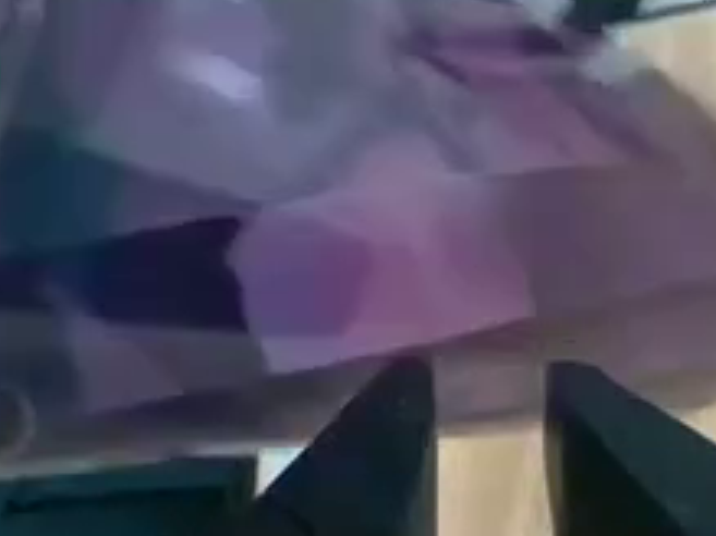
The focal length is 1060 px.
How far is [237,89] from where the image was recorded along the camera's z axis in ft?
0.326

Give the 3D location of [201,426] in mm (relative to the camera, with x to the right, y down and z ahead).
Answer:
(-16, 16, 112)

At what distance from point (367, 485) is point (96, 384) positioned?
1.39 inches

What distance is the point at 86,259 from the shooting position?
0.094m

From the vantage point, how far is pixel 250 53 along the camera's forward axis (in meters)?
0.100

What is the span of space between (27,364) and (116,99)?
0.025 m

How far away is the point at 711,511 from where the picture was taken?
2.87 inches

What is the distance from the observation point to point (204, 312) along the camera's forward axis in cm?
10.2

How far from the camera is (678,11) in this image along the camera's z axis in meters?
0.215

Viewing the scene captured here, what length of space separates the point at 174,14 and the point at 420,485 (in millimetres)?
46

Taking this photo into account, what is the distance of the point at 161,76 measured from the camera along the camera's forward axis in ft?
0.309

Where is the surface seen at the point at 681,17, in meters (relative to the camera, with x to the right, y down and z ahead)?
(0.067, -0.052, 0.216)

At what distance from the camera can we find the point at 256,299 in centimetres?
10.5

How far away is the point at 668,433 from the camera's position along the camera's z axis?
0.284 ft

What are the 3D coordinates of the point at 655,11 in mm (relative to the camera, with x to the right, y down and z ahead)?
(62, -54, 218)
